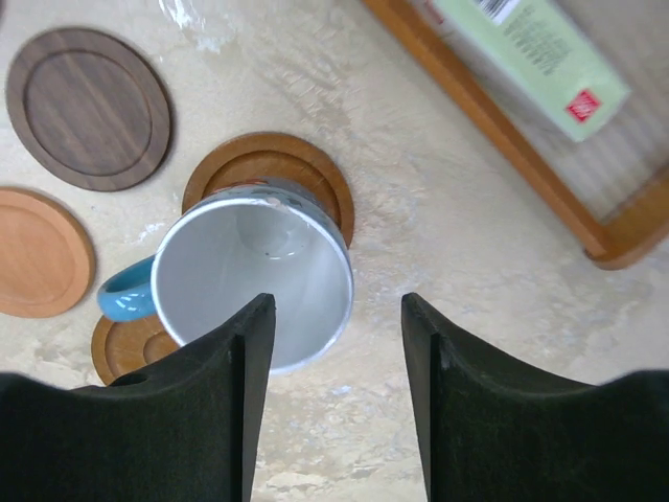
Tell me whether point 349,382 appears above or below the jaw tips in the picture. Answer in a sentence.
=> Point 349,382 appears below the jaw tips in the picture.
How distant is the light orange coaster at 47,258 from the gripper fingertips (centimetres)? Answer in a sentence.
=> The light orange coaster at 47,258 lies roughly 22.3 cm from the fingertips.
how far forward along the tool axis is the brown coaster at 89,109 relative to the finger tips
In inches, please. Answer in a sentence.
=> The approach-axis offset between the TCP and the brown coaster at 89,109 is 5.2 in.
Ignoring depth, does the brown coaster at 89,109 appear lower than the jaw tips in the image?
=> No.
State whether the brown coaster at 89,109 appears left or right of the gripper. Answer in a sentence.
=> For alignment with the brown coaster at 89,109, the direction of travel is left.
